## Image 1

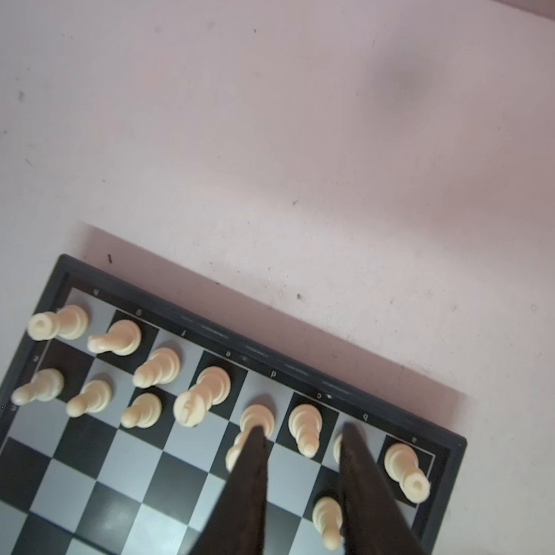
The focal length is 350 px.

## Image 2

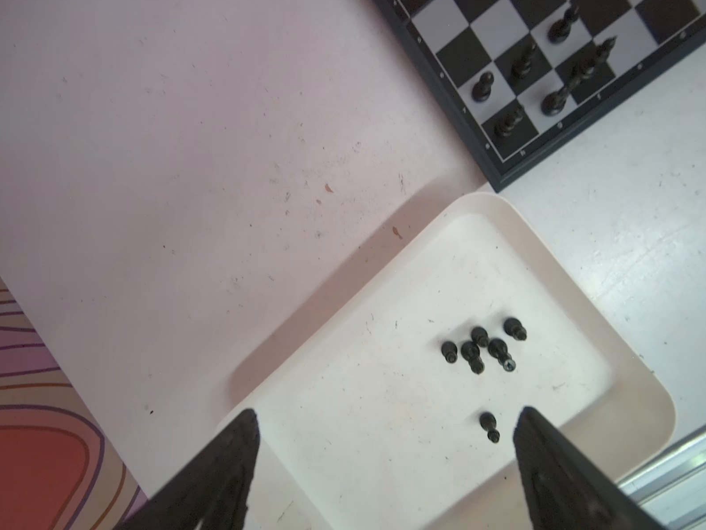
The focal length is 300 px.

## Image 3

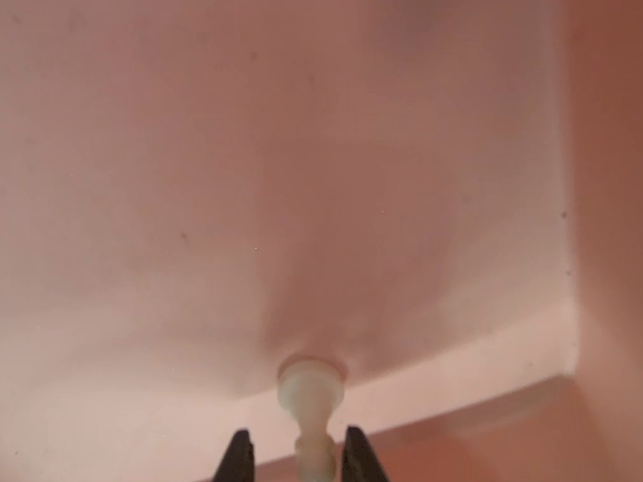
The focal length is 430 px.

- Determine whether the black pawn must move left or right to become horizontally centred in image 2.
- left
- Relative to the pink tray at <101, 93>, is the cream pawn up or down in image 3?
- down
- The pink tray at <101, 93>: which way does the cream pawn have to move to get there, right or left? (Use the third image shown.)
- left
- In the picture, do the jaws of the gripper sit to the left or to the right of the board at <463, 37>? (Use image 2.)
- left
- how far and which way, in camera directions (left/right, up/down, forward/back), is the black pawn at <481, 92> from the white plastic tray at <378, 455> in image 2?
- 6.8 centimetres right, 25.0 centimetres up and 4.8 centimetres back
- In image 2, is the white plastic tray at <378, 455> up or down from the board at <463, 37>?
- down
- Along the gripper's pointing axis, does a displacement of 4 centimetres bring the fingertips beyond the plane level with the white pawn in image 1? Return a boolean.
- false
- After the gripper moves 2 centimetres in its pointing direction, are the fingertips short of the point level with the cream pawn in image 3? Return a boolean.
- false
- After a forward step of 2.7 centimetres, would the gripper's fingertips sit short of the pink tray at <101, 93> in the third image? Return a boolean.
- false
